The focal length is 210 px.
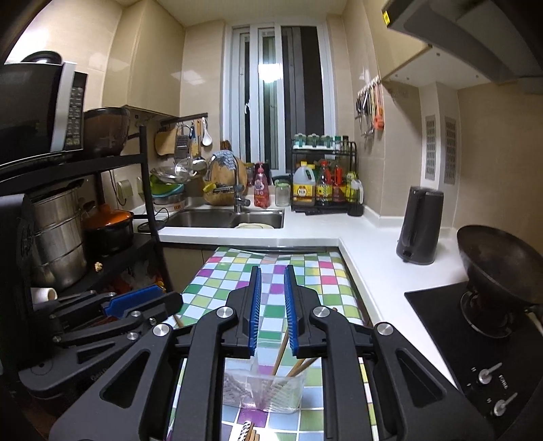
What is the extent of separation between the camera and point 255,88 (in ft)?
4.132

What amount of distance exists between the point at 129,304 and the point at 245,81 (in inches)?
61.78

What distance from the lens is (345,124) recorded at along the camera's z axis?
1.189 meters

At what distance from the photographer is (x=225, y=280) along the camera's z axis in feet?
2.041

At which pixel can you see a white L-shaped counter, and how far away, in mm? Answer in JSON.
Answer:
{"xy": [373, 244], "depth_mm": 730}

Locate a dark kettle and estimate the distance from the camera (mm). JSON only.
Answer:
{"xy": [420, 227], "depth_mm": 525}

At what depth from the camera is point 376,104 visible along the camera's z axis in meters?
0.769

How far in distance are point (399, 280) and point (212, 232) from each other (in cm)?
75.4

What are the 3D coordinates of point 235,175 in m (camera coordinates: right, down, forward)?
(-0.206, -0.274, 1.180)

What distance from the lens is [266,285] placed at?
598 mm

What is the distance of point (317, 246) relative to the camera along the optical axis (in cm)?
82.2

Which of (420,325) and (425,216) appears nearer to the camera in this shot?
(420,325)

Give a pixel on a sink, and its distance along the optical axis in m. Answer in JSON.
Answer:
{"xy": [223, 219], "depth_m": 1.228}

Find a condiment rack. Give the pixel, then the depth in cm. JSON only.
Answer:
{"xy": [322, 183], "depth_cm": 115.4}

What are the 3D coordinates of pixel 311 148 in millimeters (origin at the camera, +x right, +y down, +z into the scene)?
(233, -427, 1131)

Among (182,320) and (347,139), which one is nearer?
(182,320)

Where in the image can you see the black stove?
[475,339]

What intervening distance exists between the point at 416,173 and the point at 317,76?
0.941m

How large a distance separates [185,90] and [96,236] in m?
1.167

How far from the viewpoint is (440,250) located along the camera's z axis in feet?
2.068

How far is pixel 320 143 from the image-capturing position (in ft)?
3.694

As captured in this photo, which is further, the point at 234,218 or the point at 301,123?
the point at 301,123

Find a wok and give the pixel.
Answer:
(499, 261)
